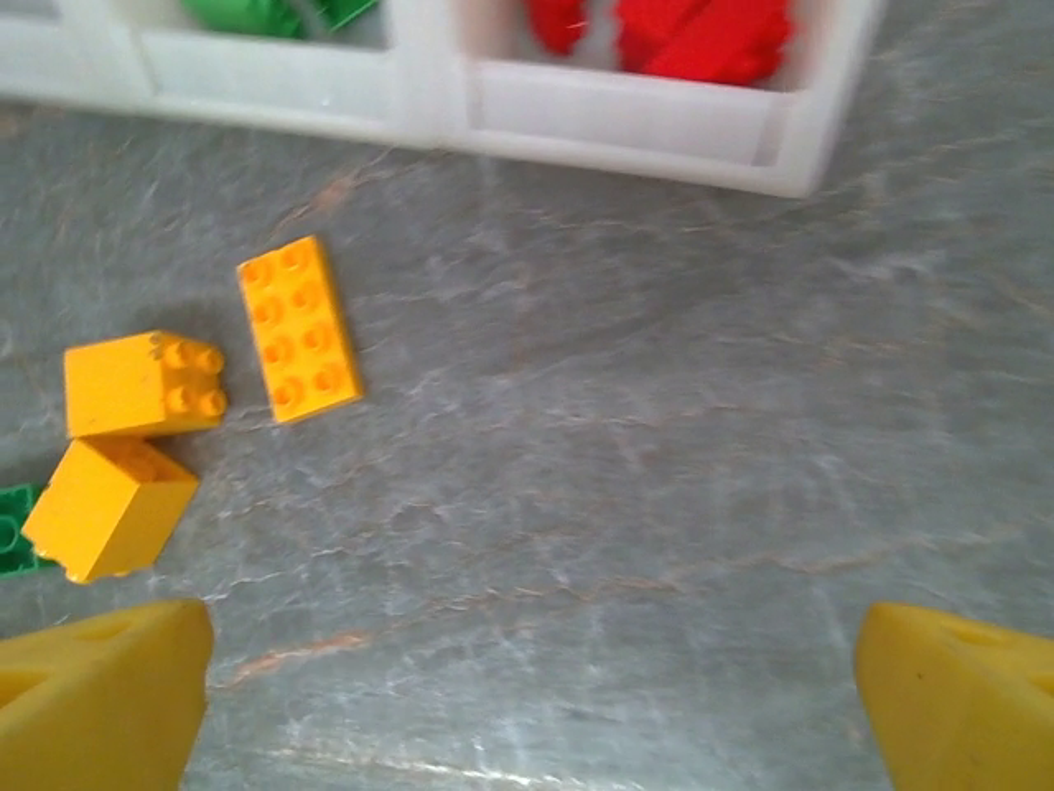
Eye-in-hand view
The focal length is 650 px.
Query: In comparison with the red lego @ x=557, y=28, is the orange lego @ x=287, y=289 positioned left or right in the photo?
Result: Left
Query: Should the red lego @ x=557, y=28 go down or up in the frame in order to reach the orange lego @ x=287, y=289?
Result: Down
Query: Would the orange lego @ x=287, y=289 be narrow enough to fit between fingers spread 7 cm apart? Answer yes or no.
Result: Yes
